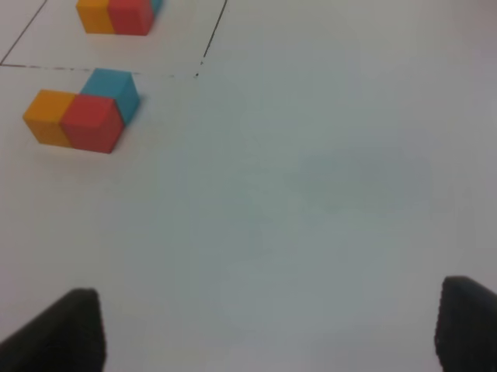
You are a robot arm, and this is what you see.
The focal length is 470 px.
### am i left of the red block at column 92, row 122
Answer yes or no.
No

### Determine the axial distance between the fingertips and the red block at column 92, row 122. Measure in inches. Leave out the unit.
13

